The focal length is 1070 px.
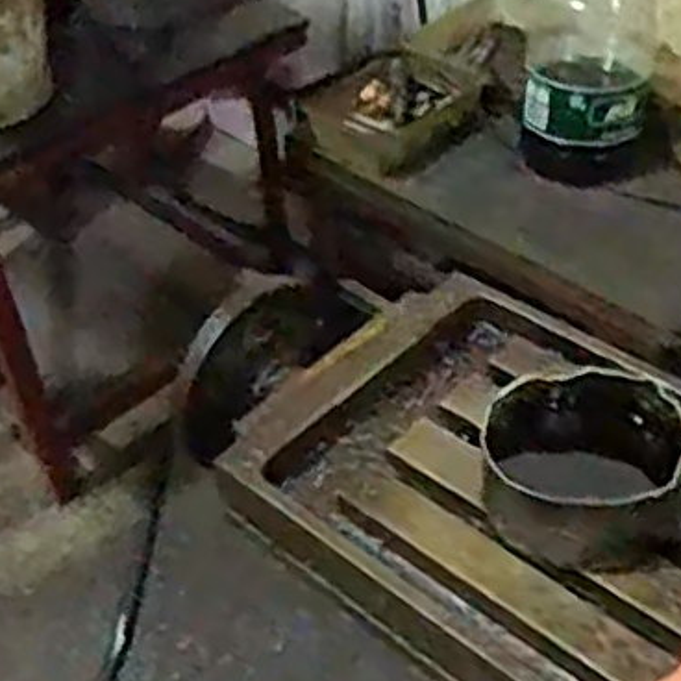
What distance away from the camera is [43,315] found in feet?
6.941

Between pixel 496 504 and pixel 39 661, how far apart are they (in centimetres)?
117.7

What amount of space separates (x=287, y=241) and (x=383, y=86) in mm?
386

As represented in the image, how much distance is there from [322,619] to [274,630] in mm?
74

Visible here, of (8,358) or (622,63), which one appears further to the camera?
(8,358)

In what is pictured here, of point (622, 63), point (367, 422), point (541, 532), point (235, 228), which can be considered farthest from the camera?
point (235, 228)

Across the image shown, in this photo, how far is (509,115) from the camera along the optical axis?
171.3cm

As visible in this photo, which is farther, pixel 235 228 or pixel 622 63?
pixel 235 228

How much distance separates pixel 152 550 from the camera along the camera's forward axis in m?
1.698

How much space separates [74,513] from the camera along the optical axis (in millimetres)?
1758

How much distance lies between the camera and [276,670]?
151.8cm

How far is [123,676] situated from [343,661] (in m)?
0.318

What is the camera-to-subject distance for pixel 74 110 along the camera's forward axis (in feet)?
5.229

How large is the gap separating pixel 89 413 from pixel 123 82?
1.858 ft

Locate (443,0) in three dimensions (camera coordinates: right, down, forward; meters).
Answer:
(0.211, -0.698, 2.232)

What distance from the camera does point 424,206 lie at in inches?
65.83

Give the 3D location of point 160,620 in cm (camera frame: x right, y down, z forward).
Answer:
(-27.3, 42.4, 160.5)

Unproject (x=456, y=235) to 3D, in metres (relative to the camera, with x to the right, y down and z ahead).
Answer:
(0.180, -0.163, 1.686)

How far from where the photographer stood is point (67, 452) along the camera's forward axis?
5.991 feet

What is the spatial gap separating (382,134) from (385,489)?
1.101 metres

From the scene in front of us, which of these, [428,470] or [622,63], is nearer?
[428,470]

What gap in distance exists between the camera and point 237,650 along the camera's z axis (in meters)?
1.537

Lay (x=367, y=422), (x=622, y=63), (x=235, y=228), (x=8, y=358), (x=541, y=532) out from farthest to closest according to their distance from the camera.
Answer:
(x=235, y=228) → (x=8, y=358) → (x=622, y=63) → (x=367, y=422) → (x=541, y=532)
